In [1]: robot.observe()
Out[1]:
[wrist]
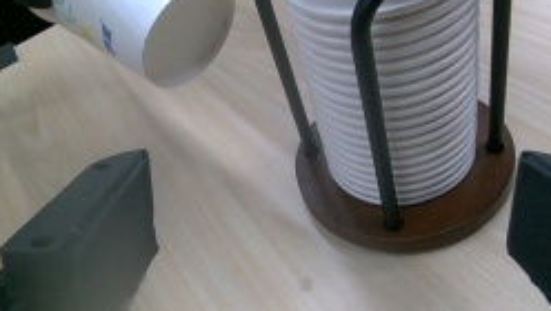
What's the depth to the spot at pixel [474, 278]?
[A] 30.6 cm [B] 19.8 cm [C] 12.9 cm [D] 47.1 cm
B
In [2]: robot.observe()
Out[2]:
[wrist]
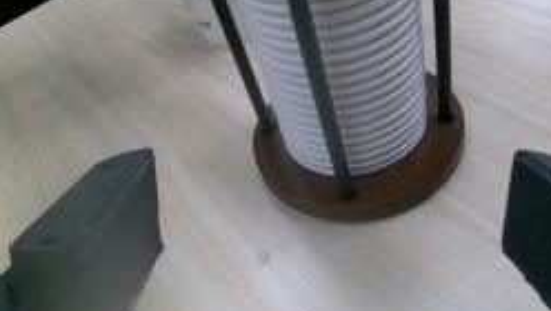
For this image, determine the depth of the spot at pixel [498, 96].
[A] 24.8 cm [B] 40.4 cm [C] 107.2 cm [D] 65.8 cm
A
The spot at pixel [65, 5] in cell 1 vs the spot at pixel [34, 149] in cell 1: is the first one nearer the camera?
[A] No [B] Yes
B
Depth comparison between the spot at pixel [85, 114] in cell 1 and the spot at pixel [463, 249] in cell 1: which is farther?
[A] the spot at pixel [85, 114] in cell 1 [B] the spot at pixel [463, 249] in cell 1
A
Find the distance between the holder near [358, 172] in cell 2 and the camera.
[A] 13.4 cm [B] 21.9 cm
B
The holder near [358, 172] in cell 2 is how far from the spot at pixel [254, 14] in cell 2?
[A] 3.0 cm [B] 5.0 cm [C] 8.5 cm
C
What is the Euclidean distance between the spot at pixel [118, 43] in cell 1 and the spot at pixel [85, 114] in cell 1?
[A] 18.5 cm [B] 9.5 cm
A
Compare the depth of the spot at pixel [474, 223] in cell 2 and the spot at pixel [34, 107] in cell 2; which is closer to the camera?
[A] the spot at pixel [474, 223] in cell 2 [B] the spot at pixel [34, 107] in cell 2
A
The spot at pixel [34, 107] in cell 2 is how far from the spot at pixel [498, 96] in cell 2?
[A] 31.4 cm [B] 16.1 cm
A
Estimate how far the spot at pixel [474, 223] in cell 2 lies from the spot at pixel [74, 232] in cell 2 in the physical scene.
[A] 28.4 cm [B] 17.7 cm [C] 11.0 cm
B
